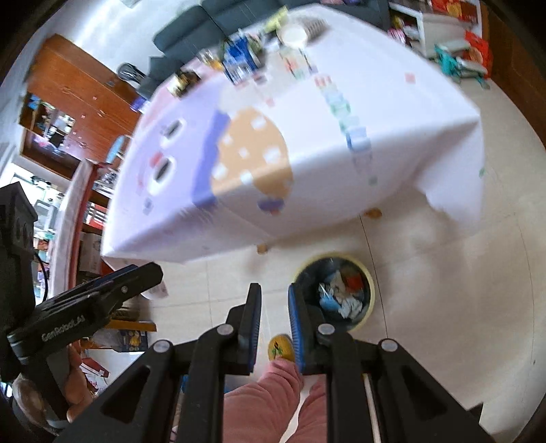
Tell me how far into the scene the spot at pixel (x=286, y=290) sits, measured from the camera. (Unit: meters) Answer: 0.828 m.
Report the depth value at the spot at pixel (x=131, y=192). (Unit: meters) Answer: 0.323 m.
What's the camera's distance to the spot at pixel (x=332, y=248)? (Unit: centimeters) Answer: 79.0 cm.
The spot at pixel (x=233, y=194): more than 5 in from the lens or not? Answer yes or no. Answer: Yes.
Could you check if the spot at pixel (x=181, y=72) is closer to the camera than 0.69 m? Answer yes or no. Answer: Yes.
